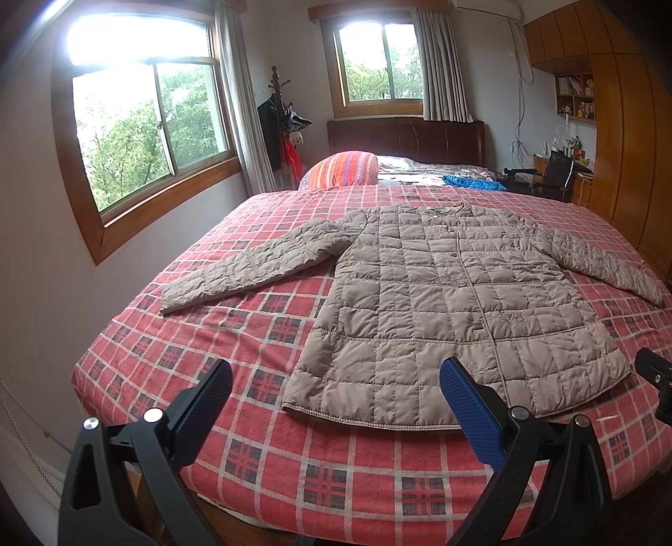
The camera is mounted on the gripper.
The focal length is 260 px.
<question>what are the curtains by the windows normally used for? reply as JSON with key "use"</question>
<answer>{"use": "blocking light and giving privacy"}</answer>
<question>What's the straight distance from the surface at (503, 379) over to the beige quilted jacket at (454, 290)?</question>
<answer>173 mm</answer>
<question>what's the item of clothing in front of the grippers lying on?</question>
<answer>The jacket is lying on a bed with a red plaid cover.</answer>
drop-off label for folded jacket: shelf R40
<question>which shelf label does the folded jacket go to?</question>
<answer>The folded jacket goes to shelf R40.</answer>
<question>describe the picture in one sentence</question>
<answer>A beige quilted jacket is spread out on a red plaid bed in a bedroom with two windows and wooden cabinets, with black gripper jaws in the foreground.</answer>
